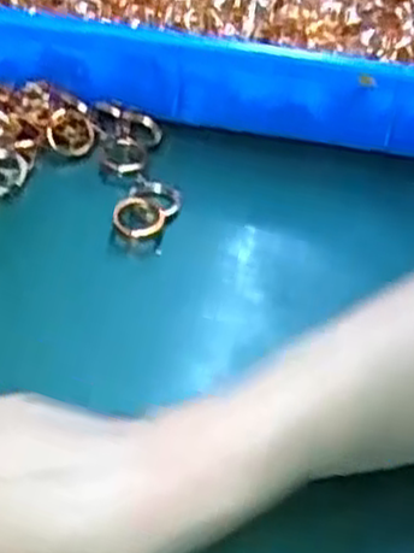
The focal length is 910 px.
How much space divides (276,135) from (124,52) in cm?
10.3

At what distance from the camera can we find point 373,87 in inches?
19.74

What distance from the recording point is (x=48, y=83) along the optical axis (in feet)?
1.728

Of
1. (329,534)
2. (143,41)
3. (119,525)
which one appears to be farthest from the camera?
(143,41)

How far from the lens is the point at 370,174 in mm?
532

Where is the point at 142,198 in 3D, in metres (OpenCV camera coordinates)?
(-0.035, -0.042, 0.492)

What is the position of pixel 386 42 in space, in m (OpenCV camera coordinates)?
(0.106, -0.138, 0.539)

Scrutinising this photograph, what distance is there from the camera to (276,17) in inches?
23.22

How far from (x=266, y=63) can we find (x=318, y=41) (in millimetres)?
90

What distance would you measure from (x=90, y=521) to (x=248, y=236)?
0.226 meters

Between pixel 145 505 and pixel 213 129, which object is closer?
pixel 145 505

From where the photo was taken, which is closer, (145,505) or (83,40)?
(145,505)

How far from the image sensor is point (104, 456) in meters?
0.298

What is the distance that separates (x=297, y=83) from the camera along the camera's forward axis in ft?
1.667

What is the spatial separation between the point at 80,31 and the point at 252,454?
28.8 cm

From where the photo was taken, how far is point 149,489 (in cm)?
29.0

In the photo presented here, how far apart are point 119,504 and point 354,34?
1.219 feet

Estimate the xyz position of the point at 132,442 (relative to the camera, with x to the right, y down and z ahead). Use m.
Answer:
(-0.025, 0.056, 0.304)

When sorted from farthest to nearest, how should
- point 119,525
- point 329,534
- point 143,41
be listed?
point 143,41 → point 329,534 → point 119,525

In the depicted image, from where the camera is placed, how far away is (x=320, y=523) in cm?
33.5

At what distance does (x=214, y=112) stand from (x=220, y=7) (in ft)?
0.290

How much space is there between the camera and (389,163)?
21.25 inches
